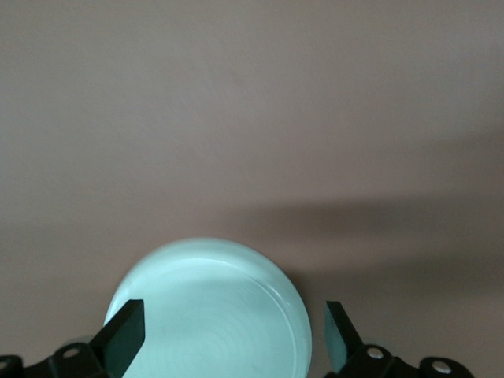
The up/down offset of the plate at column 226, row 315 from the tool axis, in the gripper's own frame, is 35 mm down.
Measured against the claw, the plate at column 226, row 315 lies left.
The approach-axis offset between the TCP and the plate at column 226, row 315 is 61 mm.
